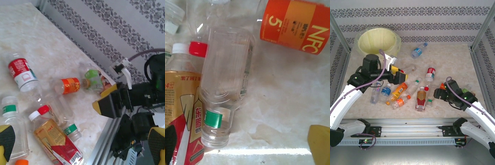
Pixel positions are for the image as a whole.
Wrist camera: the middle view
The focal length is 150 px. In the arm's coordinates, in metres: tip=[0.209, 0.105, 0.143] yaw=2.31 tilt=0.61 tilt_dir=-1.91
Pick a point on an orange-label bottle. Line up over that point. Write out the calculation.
Orange-label bottle: pixel (299, 24)
Spot straight below the gripper: (269, 107)
Offset right in the picture ≈ 0.042 m
Offset up in the picture ≈ 0.097 m
Picture right, in the arm's axes = (cos(yaw), sin(yaw)) = (cos(2.31), sin(2.31)) = (-0.674, 0.739)
Picture up, in the arm's axes = (-sin(yaw), cos(yaw)) = (-0.739, -0.674)
Move = offset right × picture right + offset up × picture up = 0.042 × (-0.674, 0.739) + 0.097 × (-0.739, -0.674) = (-0.100, -0.034) m
New position = tip + move = (0.209, 0.105) + (-0.100, -0.034) = (0.109, 0.071) m
Length of the move = √((-0.100)² + (-0.034)²) = 0.106 m
Lined up before the move (within 0.02 m)? 0.106 ≥ 0.02, so no
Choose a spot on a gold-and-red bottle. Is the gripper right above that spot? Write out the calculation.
Gold-and-red bottle: pixel (177, 116)
Spot straight below the gripper: (269, 107)
Offset right in the picture ≈ -0.112 m
Offset up in the picture ≈ -0.009 m
Picture right, in the arm's axes = (cos(yaw), sin(yaw)) = (cos(2.31), sin(2.31)) = (-0.674, 0.739)
Picture up, in the arm's axes = (-sin(yaw), cos(yaw)) = (-0.739, -0.674)
Move = offset right × picture right + offset up × picture up = -0.112 × (-0.674, 0.739) + (-0.009) × (-0.739, -0.674) = (0.082, -0.077) m
New position = tip + move = (0.209, 0.105) + (0.082, -0.077) = (0.291, 0.028) m
Length of the move = √(0.082² + (-0.077)²) = 0.112 m
Lined up (within 0.02 m)? 0.112 ≥ 0.02, so no
